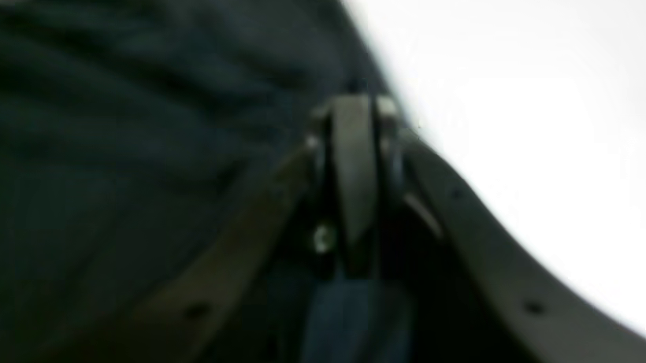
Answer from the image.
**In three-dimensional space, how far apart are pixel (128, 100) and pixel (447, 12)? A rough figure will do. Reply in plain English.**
The Euclidean distance from pixel (128, 100) to pixel (447, 12) measures 147 mm.

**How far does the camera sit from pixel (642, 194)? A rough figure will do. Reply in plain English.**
As far as I can tell, pixel (642, 194) is 161 mm from the camera.

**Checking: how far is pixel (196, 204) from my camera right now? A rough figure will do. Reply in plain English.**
The image puts pixel (196, 204) at a depth of 176 mm.

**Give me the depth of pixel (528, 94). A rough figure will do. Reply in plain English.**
The distance from the camera to pixel (528, 94) is 179 mm.

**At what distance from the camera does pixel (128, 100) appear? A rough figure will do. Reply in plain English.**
Pixel (128, 100) lies at roughly 189 mm from the camera.

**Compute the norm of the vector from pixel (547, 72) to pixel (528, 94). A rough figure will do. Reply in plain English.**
The 3D distance between pixel (547, 72) and pixel (528, 94) comes to 16 mm.

